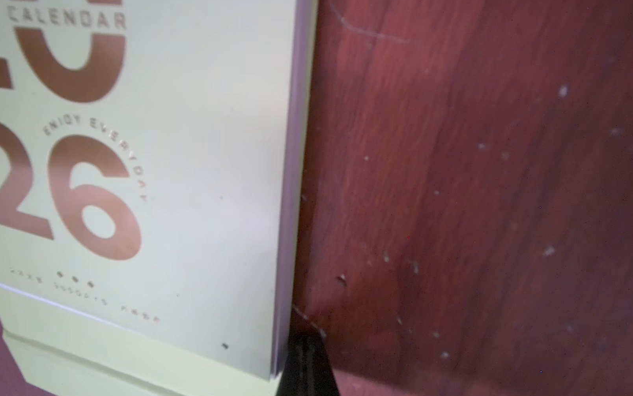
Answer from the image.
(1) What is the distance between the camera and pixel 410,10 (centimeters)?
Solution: Around 5.9cm.
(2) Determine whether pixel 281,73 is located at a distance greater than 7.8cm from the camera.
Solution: no
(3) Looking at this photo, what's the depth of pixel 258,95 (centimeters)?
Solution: I'd say 6.4cm.
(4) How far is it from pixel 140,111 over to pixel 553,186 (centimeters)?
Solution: 10.5cm
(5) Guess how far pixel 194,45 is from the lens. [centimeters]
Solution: Somewhere near 6.3cm.
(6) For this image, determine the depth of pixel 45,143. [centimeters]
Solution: Roughly 7.8cm from the viewpoint.
